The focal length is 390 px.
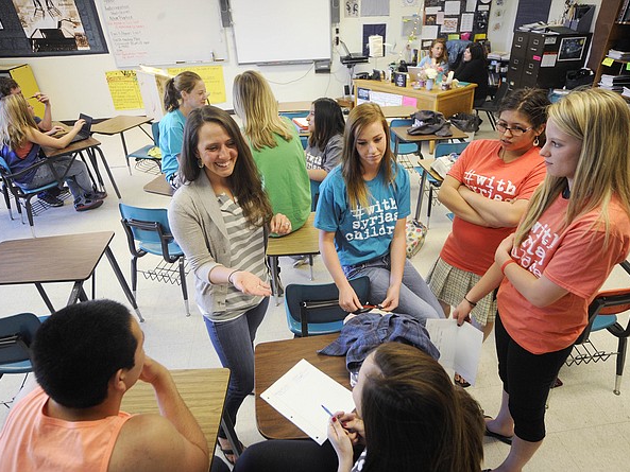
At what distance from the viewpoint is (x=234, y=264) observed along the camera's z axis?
163 centimetres

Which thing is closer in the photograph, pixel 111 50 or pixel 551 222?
pixel 551 222

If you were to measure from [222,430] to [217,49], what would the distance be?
676 cm

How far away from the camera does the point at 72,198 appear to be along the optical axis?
487 cm

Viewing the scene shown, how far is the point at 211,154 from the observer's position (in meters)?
1.49

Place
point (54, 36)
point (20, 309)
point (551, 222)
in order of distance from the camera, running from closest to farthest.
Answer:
point (551, 222) → point (20, 309) → point (54, 36)

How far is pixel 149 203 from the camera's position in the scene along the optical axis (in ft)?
15.0

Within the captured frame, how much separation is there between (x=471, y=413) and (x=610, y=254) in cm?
59

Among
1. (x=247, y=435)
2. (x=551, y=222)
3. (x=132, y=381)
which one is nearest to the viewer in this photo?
(x=132, y=381)

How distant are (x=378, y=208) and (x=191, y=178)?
831 mm

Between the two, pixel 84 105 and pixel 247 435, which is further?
pixel 84 105

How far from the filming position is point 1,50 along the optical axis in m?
6.57

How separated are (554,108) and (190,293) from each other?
9.09ft

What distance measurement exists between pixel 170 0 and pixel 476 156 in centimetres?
660

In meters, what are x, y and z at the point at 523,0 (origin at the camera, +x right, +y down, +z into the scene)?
(3.67, -4.16, 6.81)

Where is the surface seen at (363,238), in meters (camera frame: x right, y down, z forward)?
(0.23, 0.01, 1.87)

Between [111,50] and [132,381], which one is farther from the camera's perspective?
[111,50]

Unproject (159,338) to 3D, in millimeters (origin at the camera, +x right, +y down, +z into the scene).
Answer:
(-1063, 708, 2738)

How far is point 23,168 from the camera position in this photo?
12.6 ft

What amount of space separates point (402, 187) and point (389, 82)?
473cm

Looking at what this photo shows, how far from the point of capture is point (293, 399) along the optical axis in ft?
4.33

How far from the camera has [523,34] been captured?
19.6 ft

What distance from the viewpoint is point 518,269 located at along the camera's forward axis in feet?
4.26
